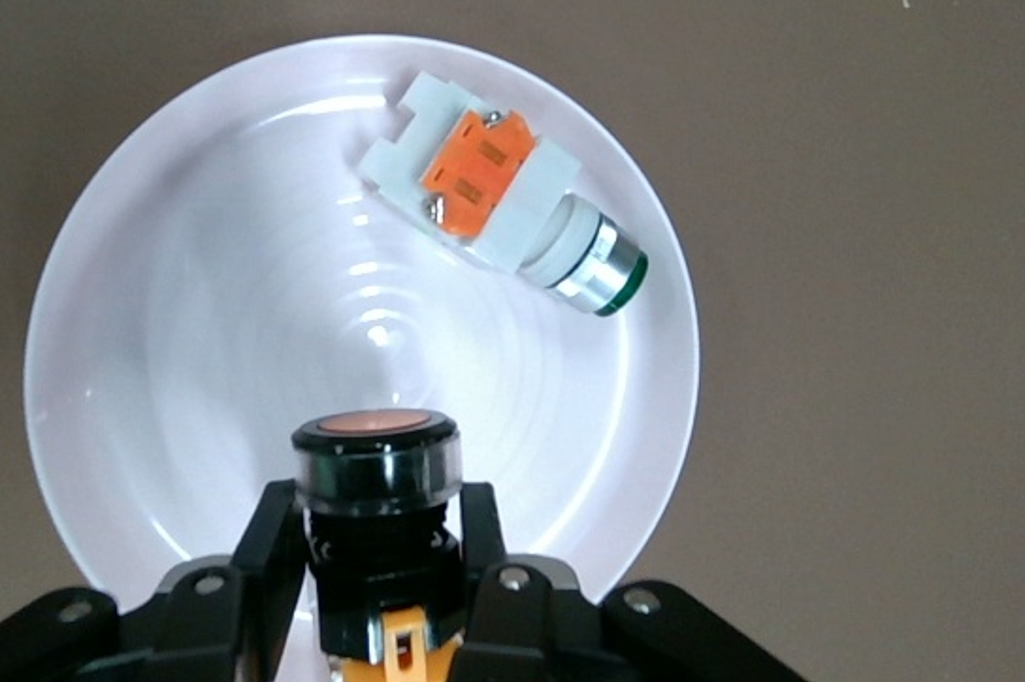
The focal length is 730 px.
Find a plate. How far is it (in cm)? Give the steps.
Position in the image: (236, 294)
Edge pixels: (31, 328), (694, 312)
Span in the image = √((694 - 31)² + (328 - 312)²) = 663 px
Real span ≈ 18.1 cm
Distance from the camera = focal length · real span / span in the image = 730 · 18.1 / 663 = 19.9 cm
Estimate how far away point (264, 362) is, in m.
0.205
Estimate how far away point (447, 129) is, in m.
0.194
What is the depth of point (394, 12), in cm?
21.1
